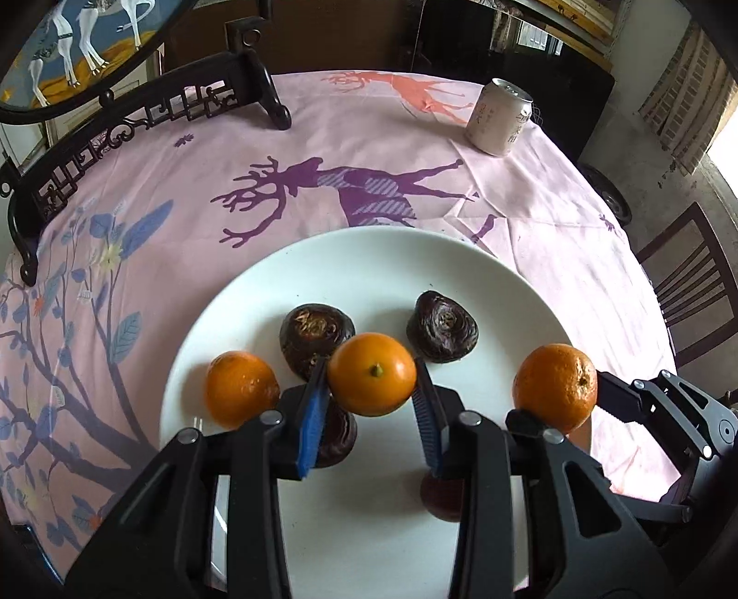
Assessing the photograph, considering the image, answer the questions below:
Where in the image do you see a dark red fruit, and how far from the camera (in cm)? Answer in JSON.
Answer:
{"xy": [441, 500], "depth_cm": 10.4}

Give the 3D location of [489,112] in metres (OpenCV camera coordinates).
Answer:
(0.136, -0.203, 0.252)

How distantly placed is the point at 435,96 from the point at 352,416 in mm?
440

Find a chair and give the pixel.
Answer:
(683, 286)

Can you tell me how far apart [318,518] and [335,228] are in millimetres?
191

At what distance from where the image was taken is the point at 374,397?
9.3 centimetres

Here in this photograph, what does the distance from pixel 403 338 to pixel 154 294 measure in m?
0.178

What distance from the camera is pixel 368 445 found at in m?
0.140

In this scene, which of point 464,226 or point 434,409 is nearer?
point 434,409

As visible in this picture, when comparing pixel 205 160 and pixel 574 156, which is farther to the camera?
pixel 574 156

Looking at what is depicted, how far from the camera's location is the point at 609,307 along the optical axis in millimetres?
210

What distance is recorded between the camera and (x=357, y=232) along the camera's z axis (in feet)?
0.549

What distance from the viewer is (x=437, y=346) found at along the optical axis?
0.151 metres

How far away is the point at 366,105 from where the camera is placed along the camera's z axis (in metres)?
0.309

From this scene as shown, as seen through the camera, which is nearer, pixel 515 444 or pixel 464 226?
pixel 515 444

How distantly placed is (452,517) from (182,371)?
15.2 cm

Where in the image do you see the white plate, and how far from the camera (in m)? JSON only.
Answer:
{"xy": [369, 258], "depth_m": 0.173}

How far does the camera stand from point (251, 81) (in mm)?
246

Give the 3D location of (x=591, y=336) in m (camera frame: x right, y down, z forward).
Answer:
(0.198, 0.040, 0.194)

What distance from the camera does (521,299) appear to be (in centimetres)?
17.0
